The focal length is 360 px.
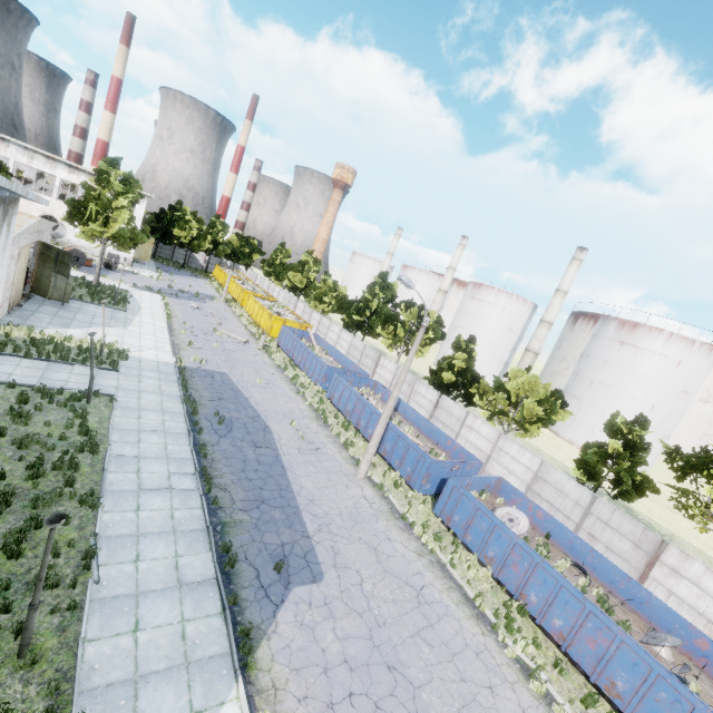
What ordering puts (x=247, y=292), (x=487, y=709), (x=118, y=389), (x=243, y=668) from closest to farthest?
(x=243, y=668) < (x=487, y=709) < (x=118, y=389) < (x=247, y=292)

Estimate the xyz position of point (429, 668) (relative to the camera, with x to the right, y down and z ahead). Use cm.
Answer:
(207, 887, 1012)

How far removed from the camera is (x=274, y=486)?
50.3ft

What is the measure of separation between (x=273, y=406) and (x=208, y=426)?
5635mm

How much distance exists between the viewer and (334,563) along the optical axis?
12.5 meters

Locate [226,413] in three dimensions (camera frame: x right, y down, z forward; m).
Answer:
(-7.22, 3.19, 19.84)

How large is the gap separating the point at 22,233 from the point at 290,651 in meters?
24.4

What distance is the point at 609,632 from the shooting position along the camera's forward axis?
37.6 feet

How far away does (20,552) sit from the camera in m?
8.68

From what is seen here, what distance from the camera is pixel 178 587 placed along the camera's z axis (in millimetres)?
9641

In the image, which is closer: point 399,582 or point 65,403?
point 399,582

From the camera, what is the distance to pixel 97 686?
7.14 meters

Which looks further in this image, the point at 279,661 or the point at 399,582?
the point at 399,582

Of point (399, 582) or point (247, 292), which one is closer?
point (399, 582)

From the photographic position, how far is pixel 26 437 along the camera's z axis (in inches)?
472

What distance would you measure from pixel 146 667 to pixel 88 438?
28.7 ft

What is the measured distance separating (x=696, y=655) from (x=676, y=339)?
39.9m

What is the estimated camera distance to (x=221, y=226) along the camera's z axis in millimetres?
69062

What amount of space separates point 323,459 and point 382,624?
8.96 meters

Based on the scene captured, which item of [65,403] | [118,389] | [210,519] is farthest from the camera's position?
[118,389]

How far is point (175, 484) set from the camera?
1318 centimetres

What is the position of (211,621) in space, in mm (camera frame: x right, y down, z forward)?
(-3728, 6784, 9141)

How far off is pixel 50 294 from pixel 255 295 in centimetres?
2555
